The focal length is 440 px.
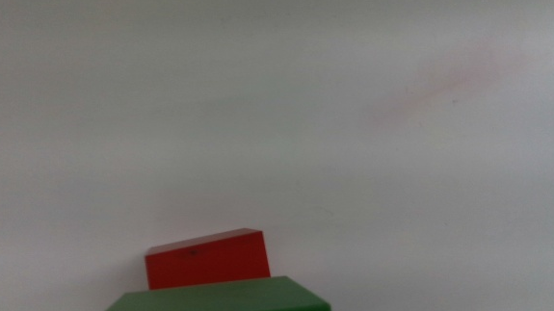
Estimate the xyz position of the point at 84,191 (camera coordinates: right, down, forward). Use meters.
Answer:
(-0.097, 0.018, 0.219)

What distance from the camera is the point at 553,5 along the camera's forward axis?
0.746 ft

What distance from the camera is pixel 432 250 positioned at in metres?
0.227

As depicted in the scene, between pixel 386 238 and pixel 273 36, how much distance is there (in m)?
0.119

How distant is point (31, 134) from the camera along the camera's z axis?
0.714 feet

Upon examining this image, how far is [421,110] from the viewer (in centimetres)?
22.5

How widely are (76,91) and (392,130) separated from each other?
0.161 metres

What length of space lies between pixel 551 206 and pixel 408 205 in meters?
0.075

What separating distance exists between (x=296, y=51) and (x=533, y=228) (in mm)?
153

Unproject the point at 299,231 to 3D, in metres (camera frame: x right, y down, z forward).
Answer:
(0.011, 0.039, 0.224)

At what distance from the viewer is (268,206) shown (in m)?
0.223

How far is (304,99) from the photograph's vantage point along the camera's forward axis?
0.731 feet

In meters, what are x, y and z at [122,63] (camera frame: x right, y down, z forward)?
(-0.077, -0.046, 0.219)

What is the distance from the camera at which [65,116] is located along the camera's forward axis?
0.218m

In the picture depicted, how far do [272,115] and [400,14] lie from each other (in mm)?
82

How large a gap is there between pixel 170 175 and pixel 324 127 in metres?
0.082

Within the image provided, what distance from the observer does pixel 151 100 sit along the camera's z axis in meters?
0.220

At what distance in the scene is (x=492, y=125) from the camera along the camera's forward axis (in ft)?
0.745
